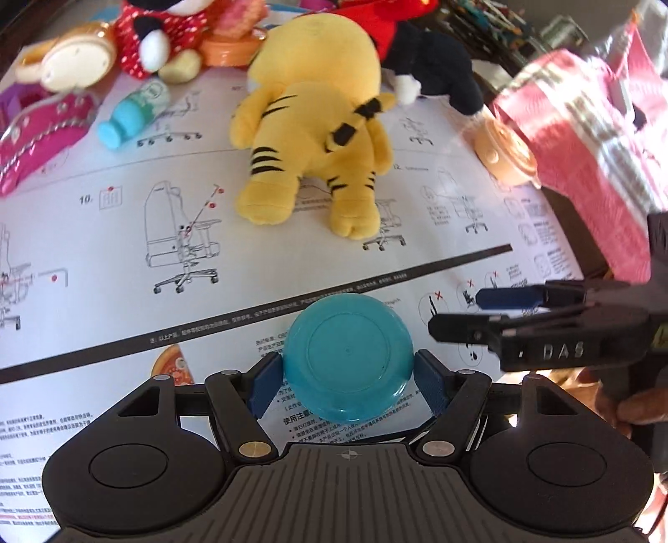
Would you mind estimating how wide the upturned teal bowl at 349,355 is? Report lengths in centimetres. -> 6.0 centimetres.
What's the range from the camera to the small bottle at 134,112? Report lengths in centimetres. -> 15.6 centimetres.
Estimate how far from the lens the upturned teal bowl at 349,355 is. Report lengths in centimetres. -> 13.7 centimetres.
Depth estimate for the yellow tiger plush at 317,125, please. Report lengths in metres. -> 0.180 metres.
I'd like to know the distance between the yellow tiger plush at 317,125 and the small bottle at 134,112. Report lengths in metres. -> 0.134 metres.
